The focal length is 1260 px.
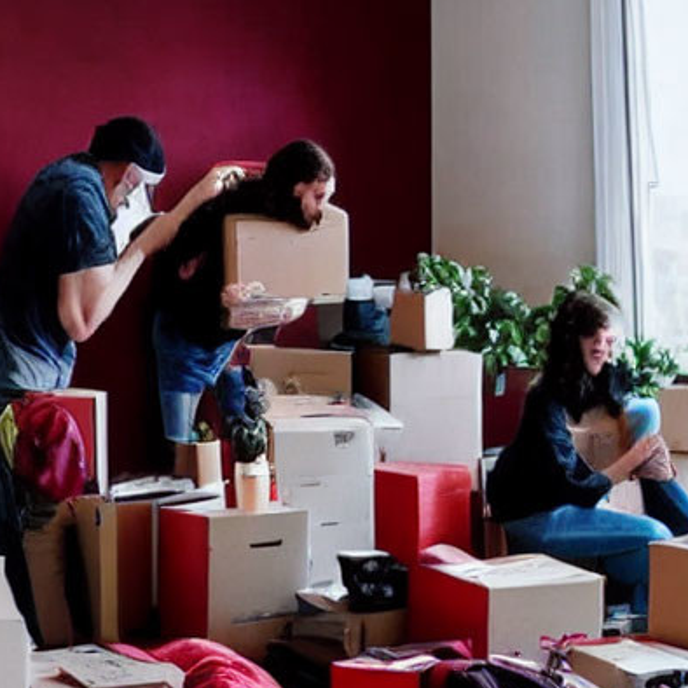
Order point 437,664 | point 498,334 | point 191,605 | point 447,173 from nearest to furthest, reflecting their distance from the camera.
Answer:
point 437,664
point 191,605
point 498,334
point 447,173

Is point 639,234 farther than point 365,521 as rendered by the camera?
Yes

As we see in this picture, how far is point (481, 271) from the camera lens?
463 cm

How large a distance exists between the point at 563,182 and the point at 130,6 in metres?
1.94

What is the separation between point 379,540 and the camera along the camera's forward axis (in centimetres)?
391

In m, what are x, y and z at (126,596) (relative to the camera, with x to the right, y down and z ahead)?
(-0.55, 0.64, 3.20)

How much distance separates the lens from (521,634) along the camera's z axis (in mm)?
2962

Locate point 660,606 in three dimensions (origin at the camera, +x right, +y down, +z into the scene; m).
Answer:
(0.79, 0.65, 3.10)

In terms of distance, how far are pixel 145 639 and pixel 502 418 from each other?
2515 mm

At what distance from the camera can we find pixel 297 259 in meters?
3.74

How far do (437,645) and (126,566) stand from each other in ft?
2.80

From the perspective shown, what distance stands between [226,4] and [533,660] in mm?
2772

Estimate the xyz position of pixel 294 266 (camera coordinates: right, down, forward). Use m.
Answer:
(-0.15, -0.23, 3.73)

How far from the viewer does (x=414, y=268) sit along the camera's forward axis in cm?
549

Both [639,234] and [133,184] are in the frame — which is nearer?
[133,184]

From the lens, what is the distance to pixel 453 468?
3922mm

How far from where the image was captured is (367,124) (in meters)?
5.27

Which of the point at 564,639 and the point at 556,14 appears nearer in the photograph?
the point at 564,639

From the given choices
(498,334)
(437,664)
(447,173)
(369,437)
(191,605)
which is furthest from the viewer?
(447,173)

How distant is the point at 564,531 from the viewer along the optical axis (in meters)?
3.62

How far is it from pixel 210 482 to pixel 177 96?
58.7 inches

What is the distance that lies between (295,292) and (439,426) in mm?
809

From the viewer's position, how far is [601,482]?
363 centimetres
